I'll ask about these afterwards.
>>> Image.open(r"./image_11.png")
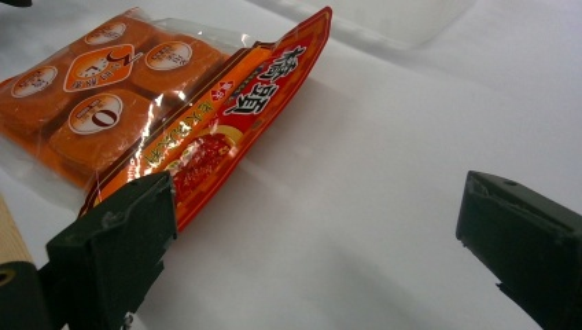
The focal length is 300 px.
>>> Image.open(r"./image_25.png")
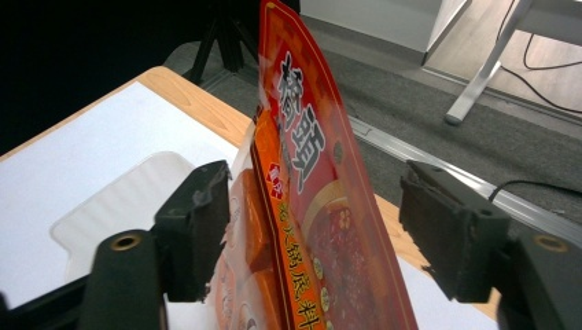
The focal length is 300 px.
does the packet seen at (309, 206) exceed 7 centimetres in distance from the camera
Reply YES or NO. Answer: YES
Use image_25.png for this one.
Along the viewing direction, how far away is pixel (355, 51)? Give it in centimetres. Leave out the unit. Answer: 162.7
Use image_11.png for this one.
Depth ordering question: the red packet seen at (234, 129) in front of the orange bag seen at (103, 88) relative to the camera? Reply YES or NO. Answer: YES
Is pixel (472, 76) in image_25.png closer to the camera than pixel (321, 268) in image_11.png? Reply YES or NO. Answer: NO
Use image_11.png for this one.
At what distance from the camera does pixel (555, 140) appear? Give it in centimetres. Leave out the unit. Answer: 17.7
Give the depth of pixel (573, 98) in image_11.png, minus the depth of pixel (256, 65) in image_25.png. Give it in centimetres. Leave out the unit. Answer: -140.3
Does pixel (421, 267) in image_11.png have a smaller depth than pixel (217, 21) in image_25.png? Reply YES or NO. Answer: YES
